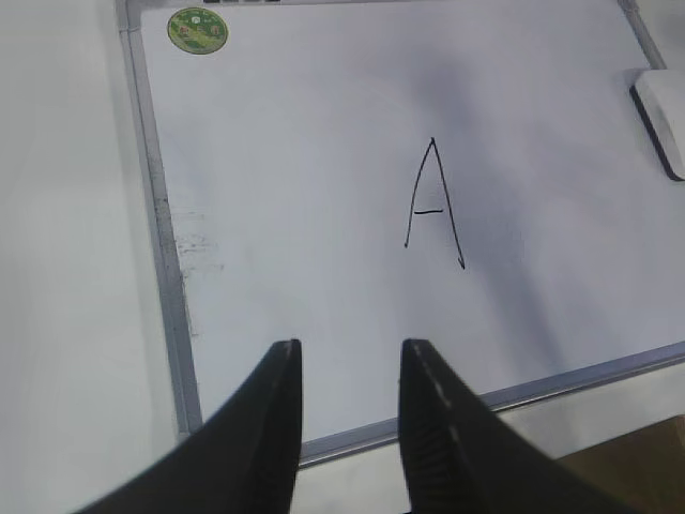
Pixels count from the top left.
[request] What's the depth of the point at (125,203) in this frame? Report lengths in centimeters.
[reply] 43.2 cm.
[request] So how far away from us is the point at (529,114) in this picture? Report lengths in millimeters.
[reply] Depth: 560 mm.
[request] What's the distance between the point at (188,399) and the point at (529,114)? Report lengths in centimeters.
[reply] They're about 43.4 cm apart.
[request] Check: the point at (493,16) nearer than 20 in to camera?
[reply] No.
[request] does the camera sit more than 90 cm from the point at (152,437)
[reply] No.
